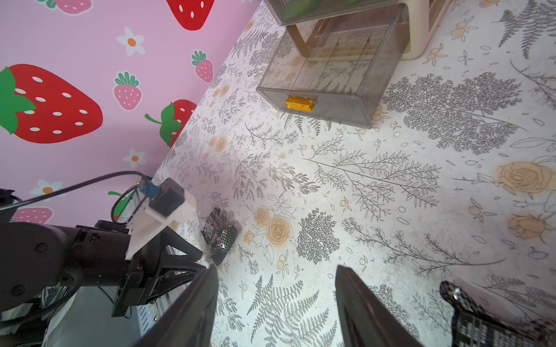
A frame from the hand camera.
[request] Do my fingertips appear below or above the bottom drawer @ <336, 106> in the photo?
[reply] below
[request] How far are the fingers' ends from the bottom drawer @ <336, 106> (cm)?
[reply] 21.8 centimeters
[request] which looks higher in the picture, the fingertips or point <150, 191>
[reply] point <150, 191>
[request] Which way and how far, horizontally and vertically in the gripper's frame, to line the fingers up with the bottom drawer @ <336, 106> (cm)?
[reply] right by 7.9 centimeters, up by 4.4 centimeters
